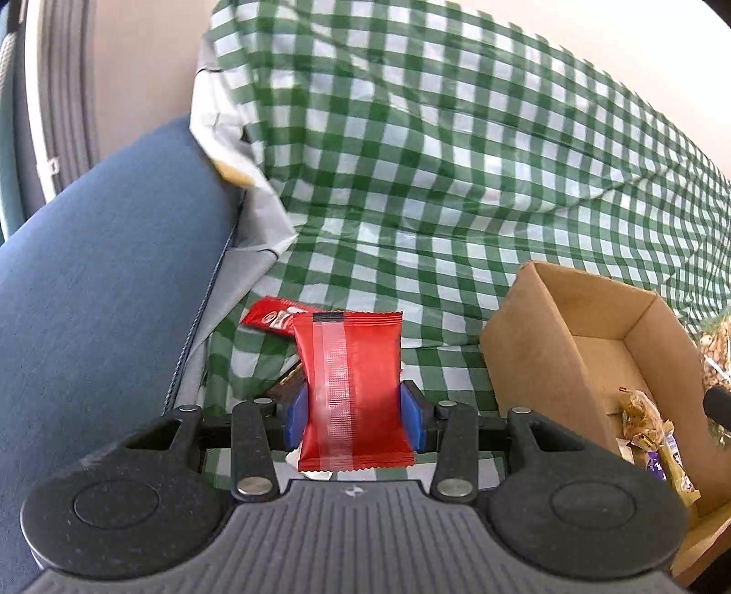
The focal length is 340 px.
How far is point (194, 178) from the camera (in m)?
0.32
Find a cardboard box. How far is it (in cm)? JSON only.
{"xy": [539, 338], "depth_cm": 29.1}
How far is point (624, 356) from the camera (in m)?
0.40
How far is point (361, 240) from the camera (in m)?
0.53
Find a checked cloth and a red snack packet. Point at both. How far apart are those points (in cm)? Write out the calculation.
Checked cloth: at (457, 183), depth: about 49.8 cm
Red snack packet: at (352, 389), depth: about 14.9 cm
Gap in the image plane: about 28.2 cm
Depth gap = 49.8 - 14.9 = 34.9 cm
Total distance = sqrt(gap in the image plane^2 + depth gap^2) = sqrt(28.2^2 + 34.9^2) = 44.9 cm
